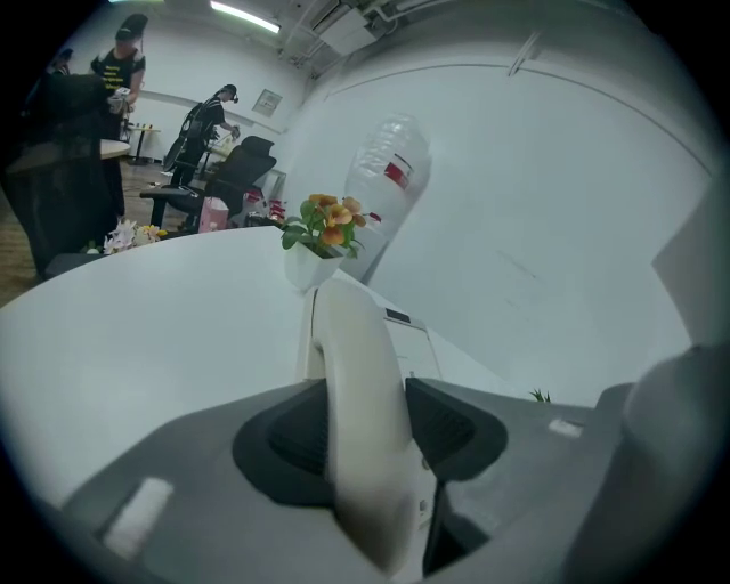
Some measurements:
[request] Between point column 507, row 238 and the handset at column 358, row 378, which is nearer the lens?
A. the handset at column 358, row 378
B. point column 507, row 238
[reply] A
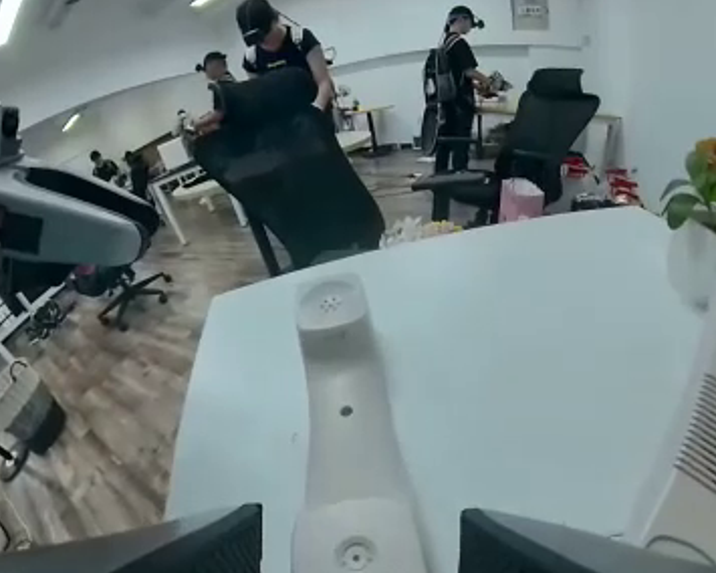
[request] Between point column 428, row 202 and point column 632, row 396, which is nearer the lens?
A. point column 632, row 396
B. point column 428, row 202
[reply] A
